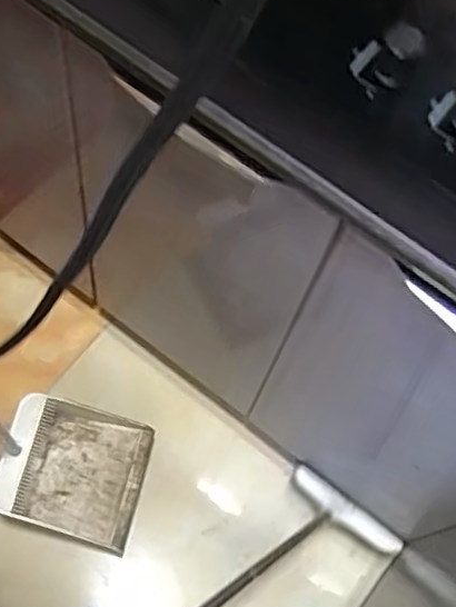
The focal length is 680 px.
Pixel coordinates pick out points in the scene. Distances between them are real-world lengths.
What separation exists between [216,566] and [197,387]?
359 mm

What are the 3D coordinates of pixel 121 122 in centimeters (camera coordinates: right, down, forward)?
(-14.0, -22.4, 92.8)

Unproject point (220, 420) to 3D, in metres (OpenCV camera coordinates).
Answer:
(-0.015, 0.238, 1.339)

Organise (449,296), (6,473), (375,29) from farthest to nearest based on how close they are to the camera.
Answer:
(6,473), (375,29), (449,296)

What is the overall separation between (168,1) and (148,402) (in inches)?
30.58

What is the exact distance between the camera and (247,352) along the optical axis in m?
1.646

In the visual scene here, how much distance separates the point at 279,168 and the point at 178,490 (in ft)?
2.531

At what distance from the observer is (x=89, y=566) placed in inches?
46.91

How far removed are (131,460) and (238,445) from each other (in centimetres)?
22.5

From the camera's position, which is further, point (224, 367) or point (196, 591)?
point (224, 367)

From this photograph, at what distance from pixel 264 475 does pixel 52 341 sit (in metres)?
0.510

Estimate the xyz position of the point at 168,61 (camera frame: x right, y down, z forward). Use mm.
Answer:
(-62, -233, 735)

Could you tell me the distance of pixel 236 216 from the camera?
4.748ft

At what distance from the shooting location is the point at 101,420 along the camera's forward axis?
1229 mm

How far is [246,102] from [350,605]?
91.5 cm

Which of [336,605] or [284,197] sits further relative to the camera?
[284,197]

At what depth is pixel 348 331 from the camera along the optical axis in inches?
58.13

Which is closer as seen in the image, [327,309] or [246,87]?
[246,87]

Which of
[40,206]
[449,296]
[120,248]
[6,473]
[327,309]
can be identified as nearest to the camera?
[449,296]

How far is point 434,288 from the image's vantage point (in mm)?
683

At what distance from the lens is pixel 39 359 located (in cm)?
136.5

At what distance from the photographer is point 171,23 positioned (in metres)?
0.771

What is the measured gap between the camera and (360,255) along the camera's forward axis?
1.358 meters
